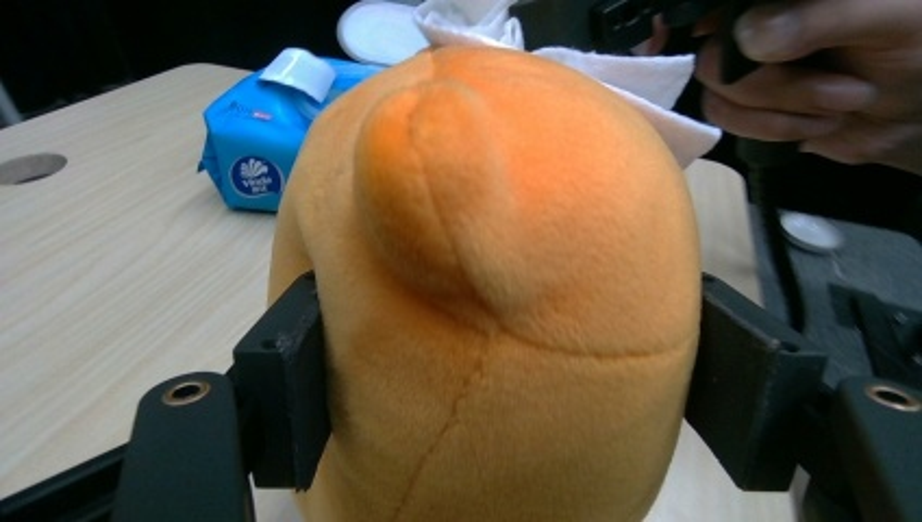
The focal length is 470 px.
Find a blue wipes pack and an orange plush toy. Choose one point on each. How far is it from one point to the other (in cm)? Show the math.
Blue wipes pack: pixel (259, 116), depth ~ 29.8 cm
Orange plush toy: pixel (488, 218), depth ~ 6.0 cm
Offset across the image ~ 15.7 cm
Depth offset = 29.8 - 6.0 = 23.8 cm
Total distance = sqrt(offset across the image**2 + depth offset**2) = sqrt(15.7**2 + 23.8**2) = 28.5 cm
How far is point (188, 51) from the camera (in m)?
1.190
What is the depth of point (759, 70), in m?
0.164
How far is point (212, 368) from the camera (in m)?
0.223
